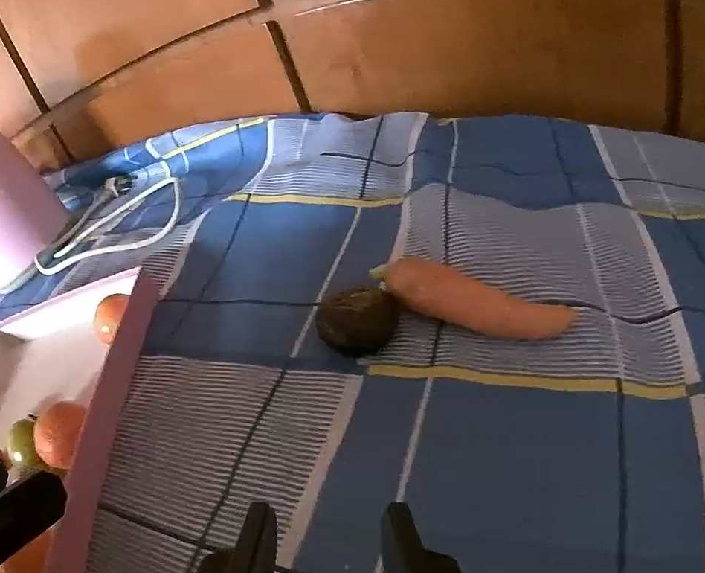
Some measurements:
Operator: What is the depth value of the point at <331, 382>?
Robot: 226mm.
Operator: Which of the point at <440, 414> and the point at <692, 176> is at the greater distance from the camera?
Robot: The point at <692, 176>.
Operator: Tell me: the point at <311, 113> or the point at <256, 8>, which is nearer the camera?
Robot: The point at <256, 8>.
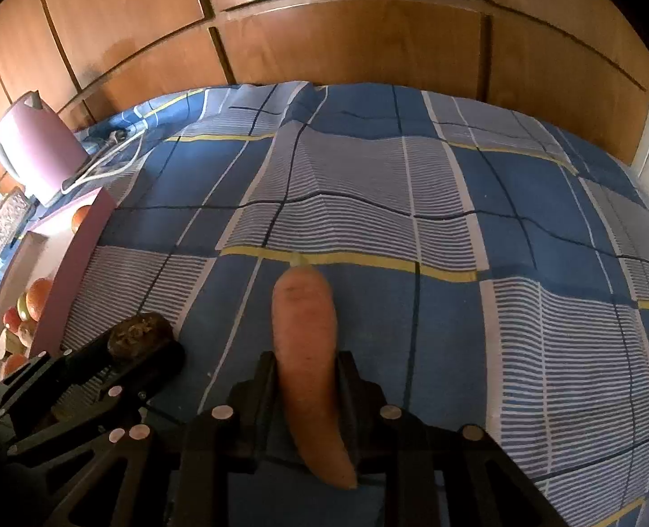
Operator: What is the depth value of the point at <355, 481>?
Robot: 83mm.
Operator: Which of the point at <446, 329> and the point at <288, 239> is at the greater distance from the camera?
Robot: The point at <288, 239>.
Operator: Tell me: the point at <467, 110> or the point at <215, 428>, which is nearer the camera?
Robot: The point at <215, 428>.
